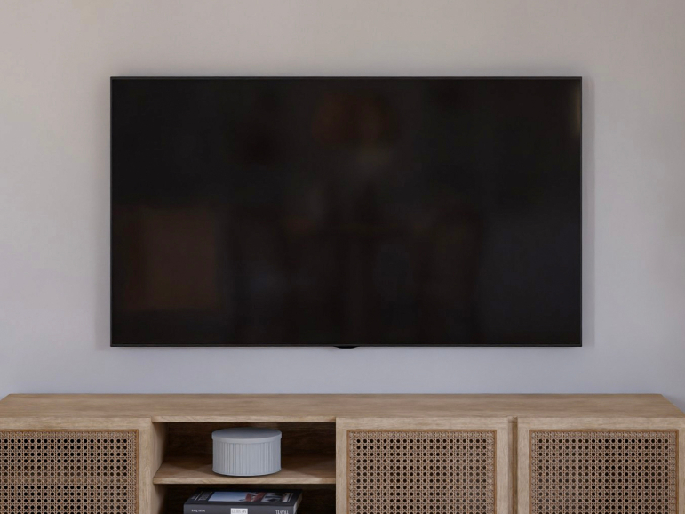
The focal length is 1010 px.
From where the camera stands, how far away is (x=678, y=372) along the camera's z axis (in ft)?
10.8

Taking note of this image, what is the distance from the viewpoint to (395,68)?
3.21m

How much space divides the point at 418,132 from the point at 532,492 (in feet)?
3.70

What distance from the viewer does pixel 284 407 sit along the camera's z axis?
10.2 feet

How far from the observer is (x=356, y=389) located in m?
3.31

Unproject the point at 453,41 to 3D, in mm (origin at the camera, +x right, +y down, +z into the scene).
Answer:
(357, -693, 3201)

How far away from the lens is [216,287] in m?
3.24

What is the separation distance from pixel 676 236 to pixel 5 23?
7.45ft

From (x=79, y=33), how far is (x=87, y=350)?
1024 millimetres

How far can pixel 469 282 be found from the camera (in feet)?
10.6

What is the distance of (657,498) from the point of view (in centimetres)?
297

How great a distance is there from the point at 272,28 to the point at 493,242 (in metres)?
0.98

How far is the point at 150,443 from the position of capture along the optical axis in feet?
9.87

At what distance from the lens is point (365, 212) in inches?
126

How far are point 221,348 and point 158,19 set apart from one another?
1076mm

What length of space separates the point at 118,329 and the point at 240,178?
24.2 inches

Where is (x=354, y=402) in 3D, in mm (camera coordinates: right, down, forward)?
(36, 441, 3175)

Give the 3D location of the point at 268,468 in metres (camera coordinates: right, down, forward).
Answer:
(-0.22, 0.62, 3.08)
